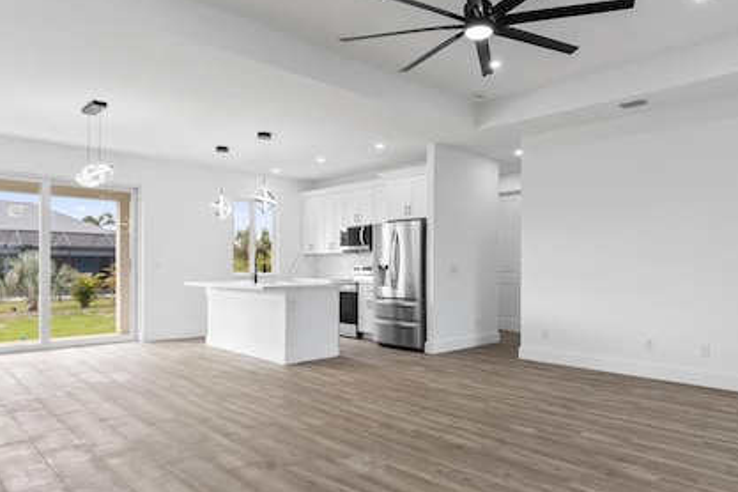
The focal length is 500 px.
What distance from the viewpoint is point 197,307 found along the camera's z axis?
8658 mm

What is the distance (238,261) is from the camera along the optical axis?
9.39 m

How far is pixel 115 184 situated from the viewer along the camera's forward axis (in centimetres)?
802

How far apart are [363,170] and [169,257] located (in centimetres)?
366

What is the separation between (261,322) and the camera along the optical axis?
21.4 feet

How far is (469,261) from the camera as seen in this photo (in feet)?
23.8

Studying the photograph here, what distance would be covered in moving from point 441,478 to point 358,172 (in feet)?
24.1

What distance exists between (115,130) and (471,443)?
5829mm

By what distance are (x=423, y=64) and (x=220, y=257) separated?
550 cm

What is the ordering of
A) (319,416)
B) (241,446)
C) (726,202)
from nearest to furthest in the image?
(241,446), (319,416), (726,202)

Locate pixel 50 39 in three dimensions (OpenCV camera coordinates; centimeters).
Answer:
(-233, -151, 397)

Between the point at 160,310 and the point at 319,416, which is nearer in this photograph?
the point at 319,416

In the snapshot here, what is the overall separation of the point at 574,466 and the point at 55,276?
7393 millimetres

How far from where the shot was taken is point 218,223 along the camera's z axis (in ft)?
29.4

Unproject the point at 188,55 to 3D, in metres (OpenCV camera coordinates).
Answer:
(-1.41, -1.50, 4.15)

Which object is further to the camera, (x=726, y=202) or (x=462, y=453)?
(x=726, y=202)

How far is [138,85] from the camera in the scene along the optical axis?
4902 mm

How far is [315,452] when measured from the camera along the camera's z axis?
124 inches

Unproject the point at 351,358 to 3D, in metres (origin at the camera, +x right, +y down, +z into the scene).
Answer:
(-0.21, 1.47, 6.43)

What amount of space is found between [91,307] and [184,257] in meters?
1.52

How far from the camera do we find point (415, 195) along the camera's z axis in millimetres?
7412

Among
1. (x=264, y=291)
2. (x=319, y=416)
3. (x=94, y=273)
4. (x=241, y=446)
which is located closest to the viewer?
(x=241, y=446)

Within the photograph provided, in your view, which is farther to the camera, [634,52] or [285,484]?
[634,52]
